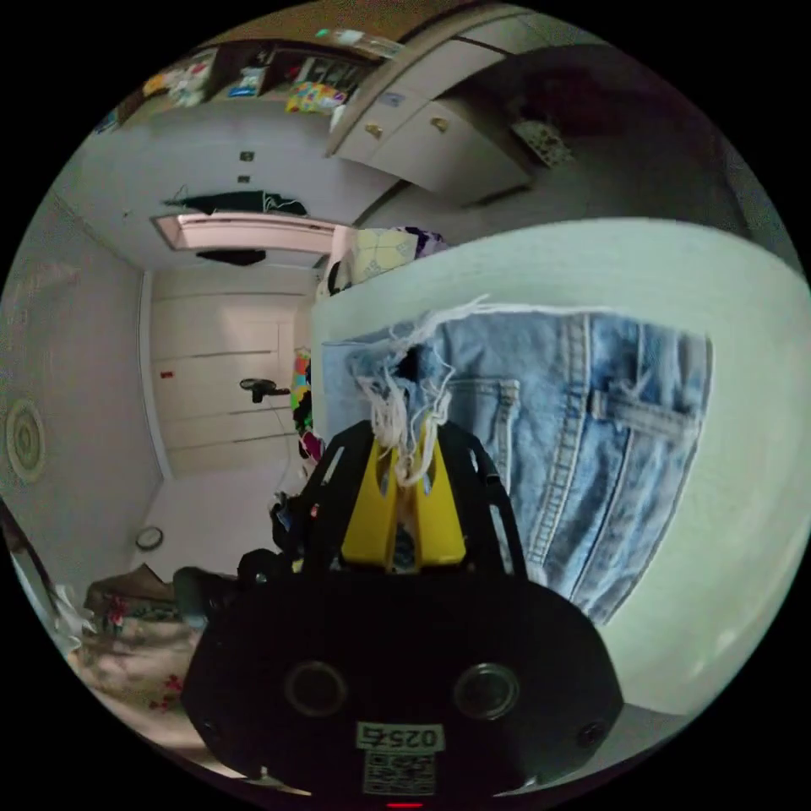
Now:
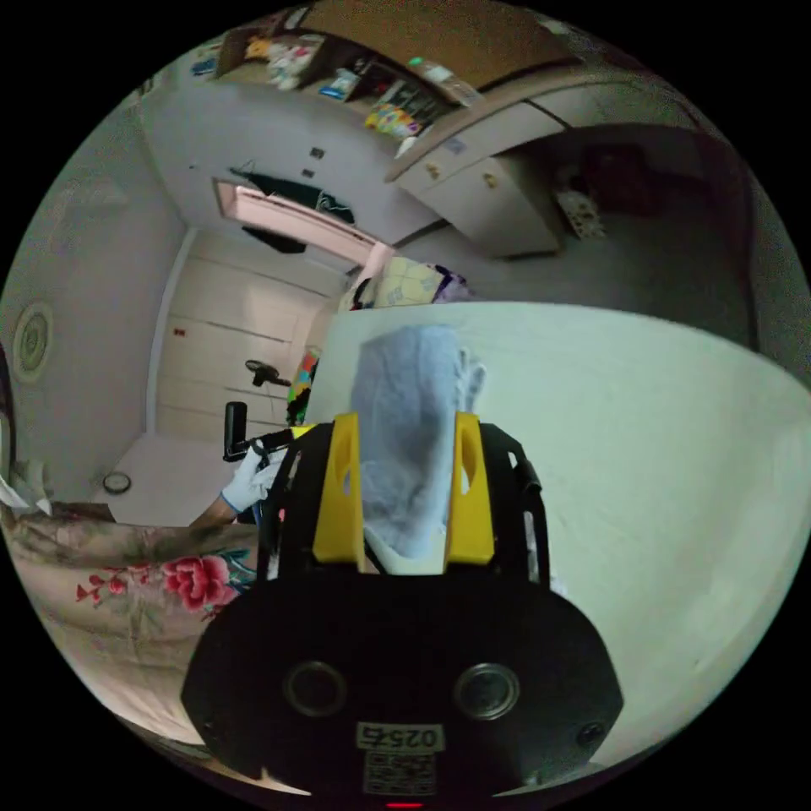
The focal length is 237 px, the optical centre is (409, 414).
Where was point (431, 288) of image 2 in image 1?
[408, 252]
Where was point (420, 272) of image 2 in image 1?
[392, 238]
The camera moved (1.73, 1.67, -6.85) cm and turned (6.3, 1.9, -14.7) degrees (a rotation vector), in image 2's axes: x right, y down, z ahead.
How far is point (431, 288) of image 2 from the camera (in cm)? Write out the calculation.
Same point in image 1: (408, 252)
Lens distortion: too large to triangulate
Depth ~ 90.7 cm
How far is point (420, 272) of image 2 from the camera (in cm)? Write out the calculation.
Same point in image 1: (392, 238)
Lens distortion: too large to triangulate
Depth ~ 92.5 cm
